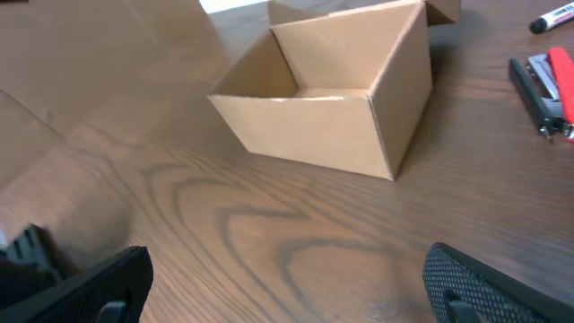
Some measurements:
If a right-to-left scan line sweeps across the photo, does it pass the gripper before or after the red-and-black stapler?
after
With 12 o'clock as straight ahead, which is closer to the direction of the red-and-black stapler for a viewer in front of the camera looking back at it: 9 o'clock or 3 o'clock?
9 o'clock
